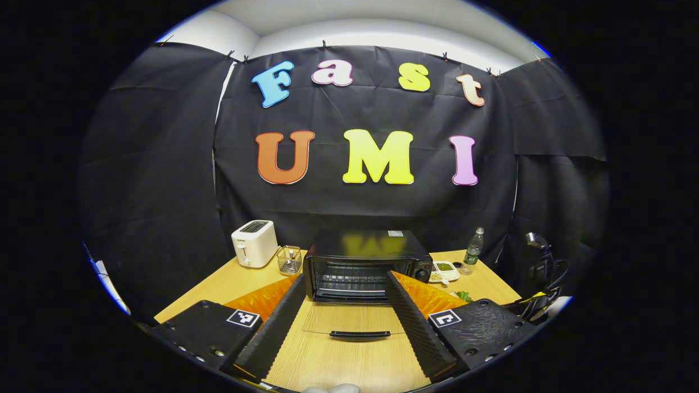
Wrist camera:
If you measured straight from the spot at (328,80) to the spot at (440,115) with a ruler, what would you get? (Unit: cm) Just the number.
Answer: 64.1
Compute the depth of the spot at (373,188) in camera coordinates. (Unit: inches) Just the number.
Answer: 34.5
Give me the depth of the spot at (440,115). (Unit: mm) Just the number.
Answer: 783
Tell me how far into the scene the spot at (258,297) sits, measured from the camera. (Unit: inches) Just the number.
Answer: 3.6
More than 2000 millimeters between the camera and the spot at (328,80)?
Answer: nope
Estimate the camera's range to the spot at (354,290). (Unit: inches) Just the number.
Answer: 18.8
